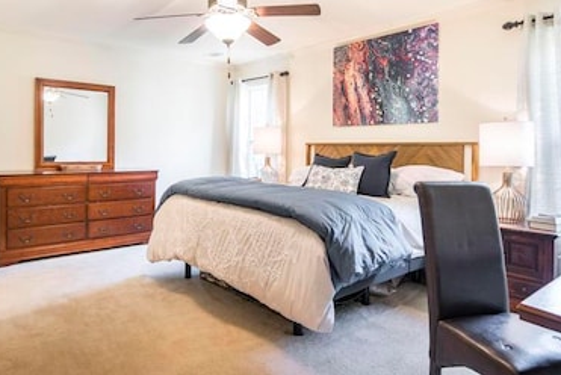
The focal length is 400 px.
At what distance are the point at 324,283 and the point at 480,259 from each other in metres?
0.84

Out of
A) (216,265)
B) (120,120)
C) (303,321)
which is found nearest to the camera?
(303,321)

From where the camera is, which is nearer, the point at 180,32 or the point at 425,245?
the point at 425,245

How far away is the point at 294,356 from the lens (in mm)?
2486

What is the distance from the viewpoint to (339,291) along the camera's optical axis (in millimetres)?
2663

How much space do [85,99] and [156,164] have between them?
1.30m

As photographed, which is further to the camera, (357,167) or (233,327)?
(357,167)

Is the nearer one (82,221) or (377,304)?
(377,304)

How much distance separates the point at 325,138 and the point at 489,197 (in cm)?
303

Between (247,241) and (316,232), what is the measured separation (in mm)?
608

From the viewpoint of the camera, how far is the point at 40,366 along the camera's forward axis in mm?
2234

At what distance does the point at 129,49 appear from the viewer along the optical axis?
5034 millimetres

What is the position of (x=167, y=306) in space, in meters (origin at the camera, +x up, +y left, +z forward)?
(-0.87, 0.86, 3.09)

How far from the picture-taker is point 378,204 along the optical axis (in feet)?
9.98

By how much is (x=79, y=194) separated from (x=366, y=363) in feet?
11.3

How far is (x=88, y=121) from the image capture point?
15.9 ft

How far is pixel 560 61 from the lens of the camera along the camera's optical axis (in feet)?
10.4

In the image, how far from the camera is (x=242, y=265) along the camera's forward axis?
2.87 metres

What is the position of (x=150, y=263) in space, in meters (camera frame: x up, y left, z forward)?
(-0.76, 1.35, 4.15)

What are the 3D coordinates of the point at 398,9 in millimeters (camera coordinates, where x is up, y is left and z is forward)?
(1711, -1114, 3797)

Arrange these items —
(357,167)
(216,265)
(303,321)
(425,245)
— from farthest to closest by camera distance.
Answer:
(357,167), (216,265), (303,321), (425,245)

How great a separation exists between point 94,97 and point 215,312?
330 centimetres

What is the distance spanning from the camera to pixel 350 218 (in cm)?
264
